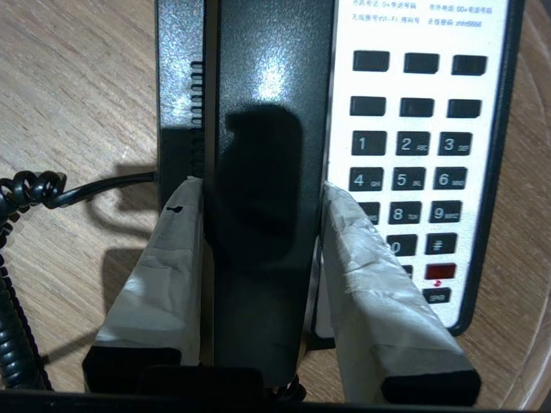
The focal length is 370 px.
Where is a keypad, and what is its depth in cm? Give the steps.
Location: (408, 172)
Endpoints: (392, 178), (424, 178)
Span in pixels = 424 - 392 = 32 px
True span ~ 1.5 cm
Distance = focal length * true span / span in pixels = 370 * 1.5 / 32 = 17.3 cm
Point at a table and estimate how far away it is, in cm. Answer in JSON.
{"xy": [2, 97], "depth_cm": 17.7}
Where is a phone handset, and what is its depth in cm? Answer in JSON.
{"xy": [268, 144], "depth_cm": 13.2}
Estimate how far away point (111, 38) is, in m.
0.178
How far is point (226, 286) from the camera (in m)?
0.144
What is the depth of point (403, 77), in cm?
15.4
